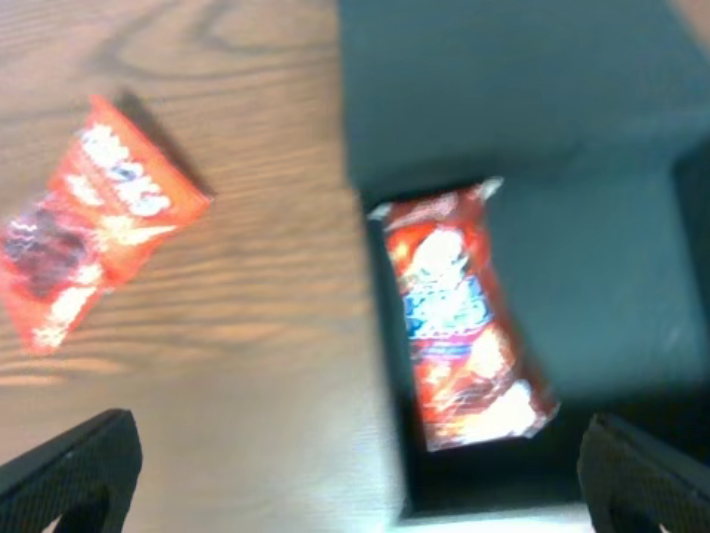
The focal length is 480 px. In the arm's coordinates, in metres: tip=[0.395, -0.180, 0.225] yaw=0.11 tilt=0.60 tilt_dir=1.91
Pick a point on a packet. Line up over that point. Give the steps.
Packet: at (485, 401)
Going straight down, the gripper lands at: (403, 363)
Error right in the picture ~ 0.045 m
Error up in the picture ~ -0.019 m
Picture right, in the arm's axes = (cos(yaw), sin(yaw)) = (cos(0.11), sin(0.11)) = (0.994, 0.110)
Picture up, in the arm's axes = (-sin(yaw), cos(yaw)) = (-0.110, 0.994)
Move = error right * picture right + error up * picture up = 0.045 * (0.994, 0.110) + (-0.019) * (-0.110, 0.994) = (0.047, -0.014) m
Goal = tip + move = (0.395, -0.180) + (0.047, -0.014) = (0.442, -0.194) m
Distance to move = sqrt(0.047**2 + (-0.014)**2) = 0.049 m
Lined up before moving (within 0.02 m)? 0.049 >= 0.02, so no
